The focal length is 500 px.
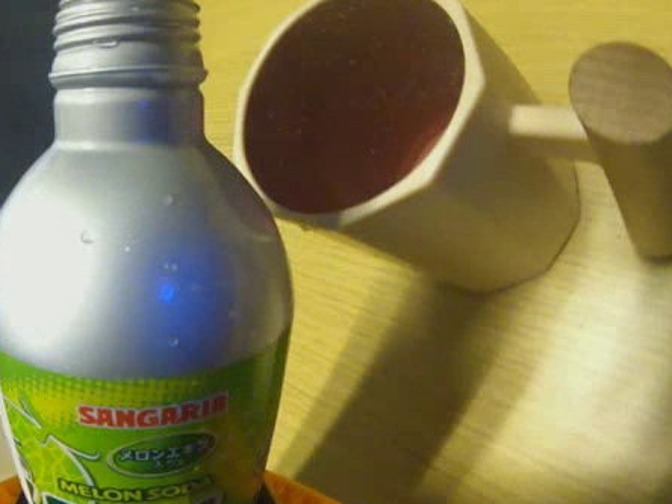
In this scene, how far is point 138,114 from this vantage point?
7.7cm

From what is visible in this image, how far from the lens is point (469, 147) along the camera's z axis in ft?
0.35

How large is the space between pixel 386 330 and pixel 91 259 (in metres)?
0.18

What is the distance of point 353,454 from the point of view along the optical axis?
224 mm

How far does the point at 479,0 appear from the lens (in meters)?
0.24

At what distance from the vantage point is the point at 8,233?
0.07m

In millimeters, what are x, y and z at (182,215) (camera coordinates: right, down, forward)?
(-24, -7, 77)

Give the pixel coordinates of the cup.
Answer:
(404, 146)

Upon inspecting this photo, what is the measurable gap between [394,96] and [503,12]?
120mm

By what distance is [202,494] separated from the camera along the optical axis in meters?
0.09

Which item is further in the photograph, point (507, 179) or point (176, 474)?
point (507, 179)

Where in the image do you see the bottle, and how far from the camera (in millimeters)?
(132, 327), 70 millimeters

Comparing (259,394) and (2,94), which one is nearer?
(259,394)

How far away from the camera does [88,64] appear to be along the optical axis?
72mm

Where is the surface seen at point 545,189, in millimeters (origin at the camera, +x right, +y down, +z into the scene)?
(67, -22, 144)

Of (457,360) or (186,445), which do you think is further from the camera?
(457,360)

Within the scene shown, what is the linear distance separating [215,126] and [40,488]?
34.1cm

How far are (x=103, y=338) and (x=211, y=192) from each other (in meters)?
0.03

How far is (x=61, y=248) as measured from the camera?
0.224 feet
